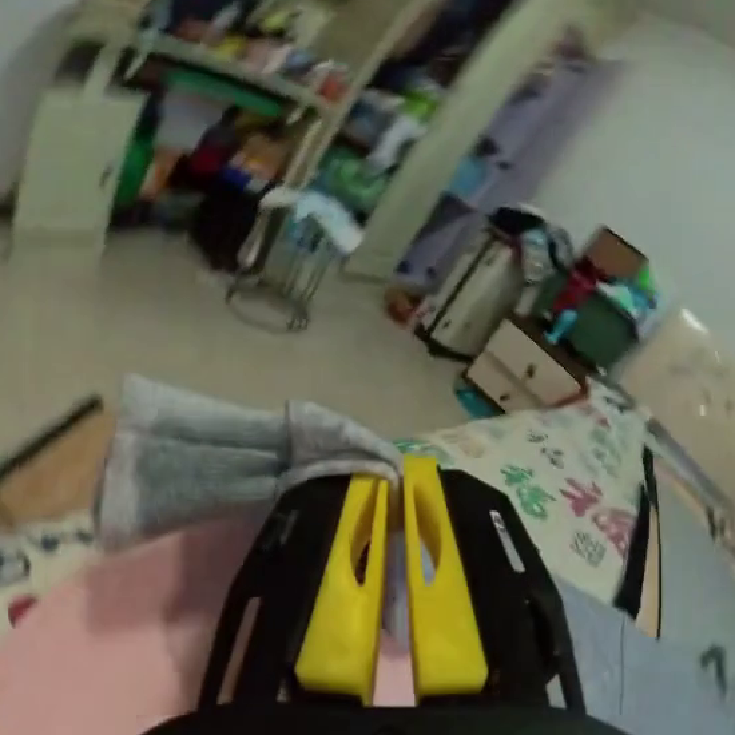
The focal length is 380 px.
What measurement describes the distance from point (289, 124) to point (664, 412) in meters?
2.657

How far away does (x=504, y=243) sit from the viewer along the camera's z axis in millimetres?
2150

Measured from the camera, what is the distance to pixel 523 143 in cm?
247.3

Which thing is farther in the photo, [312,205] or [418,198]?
[418,198]

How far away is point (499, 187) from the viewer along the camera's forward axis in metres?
2.623

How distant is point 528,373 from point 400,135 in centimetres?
148.0

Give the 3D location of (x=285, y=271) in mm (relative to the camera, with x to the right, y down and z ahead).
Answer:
(-456, -540, 2082)

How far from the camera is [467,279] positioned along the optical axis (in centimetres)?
232.0

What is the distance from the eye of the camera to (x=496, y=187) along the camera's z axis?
8.650ft

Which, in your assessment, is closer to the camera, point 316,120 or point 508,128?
point 316,120

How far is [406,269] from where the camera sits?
3.058 meters

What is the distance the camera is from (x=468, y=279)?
2.312 m

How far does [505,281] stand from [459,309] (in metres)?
0.342

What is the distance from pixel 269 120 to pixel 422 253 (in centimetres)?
164.1

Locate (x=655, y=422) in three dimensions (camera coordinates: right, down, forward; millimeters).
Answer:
(1737, 254, 1850)

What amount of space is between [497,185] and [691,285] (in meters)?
1.536

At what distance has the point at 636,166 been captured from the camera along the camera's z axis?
6.523 ft

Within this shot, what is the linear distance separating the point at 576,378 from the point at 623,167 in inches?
64.31

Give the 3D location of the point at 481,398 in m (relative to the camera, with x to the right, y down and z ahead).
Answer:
(0.660, 0.169, 2.114)

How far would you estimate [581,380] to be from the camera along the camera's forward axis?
173.8 cm

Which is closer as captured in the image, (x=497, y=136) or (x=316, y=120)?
(x=316, y=120)
